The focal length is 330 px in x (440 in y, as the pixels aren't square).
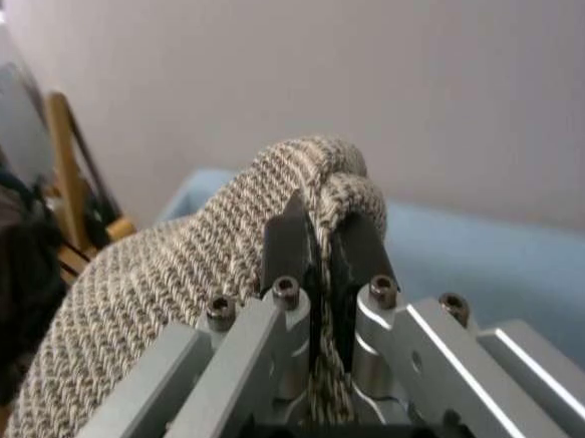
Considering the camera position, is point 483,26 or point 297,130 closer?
point 483,26

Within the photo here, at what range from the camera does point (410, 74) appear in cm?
62.2

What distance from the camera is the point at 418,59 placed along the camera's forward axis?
60.0 cm

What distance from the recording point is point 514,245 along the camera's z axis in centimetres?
51.5

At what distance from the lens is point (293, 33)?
0.79 meters

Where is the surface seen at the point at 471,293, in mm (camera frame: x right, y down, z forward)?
(287, 89, 533)

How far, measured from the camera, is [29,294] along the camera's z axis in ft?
4.83

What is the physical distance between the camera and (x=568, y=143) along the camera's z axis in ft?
1.61

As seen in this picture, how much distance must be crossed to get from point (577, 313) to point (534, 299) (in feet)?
0.15

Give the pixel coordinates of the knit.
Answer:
[320, 207]

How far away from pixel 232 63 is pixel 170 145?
0.77 meters

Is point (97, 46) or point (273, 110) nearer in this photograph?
point (273, 110)

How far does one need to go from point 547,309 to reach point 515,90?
9.80 inches

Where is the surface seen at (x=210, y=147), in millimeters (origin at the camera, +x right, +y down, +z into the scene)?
(-342, -222, 1334)

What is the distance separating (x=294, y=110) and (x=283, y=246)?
819mm

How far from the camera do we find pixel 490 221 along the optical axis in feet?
1.89

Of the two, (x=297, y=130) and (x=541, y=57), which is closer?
(x=541, y=57)

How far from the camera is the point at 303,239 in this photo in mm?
111
